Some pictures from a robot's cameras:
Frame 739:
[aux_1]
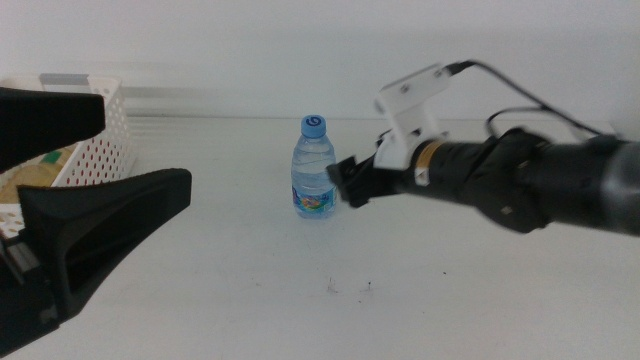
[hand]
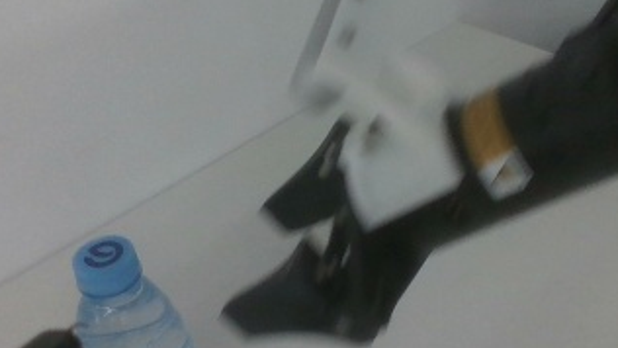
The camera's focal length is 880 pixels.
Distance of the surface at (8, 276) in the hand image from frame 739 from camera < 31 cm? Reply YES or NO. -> NO.
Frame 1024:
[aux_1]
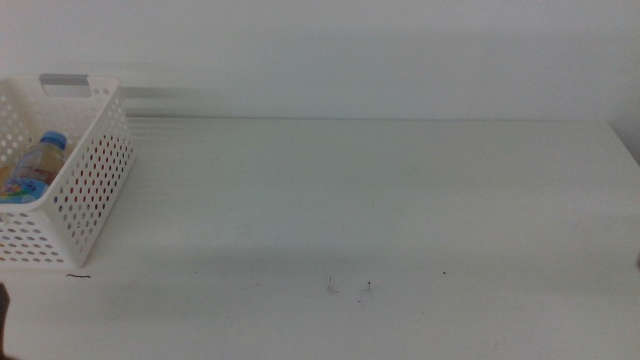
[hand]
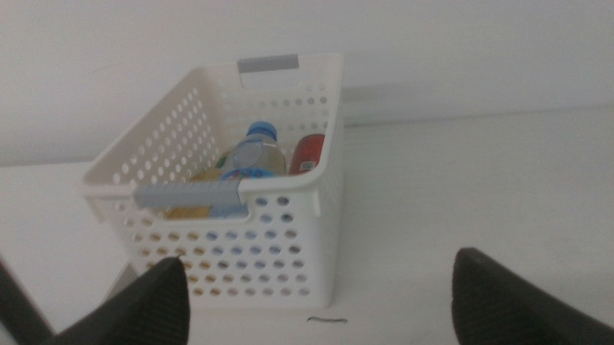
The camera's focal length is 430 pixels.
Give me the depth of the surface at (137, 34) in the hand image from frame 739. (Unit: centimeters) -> 68 cm.
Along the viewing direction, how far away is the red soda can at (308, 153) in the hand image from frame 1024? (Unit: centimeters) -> 47 cm.
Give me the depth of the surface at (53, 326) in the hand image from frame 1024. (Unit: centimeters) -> 40 cm.
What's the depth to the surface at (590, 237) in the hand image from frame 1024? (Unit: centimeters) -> 40 cm.
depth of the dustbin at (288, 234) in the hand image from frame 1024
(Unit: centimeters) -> 31 cm.
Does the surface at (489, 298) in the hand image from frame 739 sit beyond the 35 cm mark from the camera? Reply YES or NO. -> YES.
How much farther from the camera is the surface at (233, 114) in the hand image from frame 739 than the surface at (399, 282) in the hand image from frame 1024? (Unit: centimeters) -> 39 cm.
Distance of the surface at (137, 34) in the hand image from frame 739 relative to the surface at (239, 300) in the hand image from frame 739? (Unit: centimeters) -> 33 cm.
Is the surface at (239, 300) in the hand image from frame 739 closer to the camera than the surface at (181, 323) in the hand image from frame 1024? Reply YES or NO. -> NO.
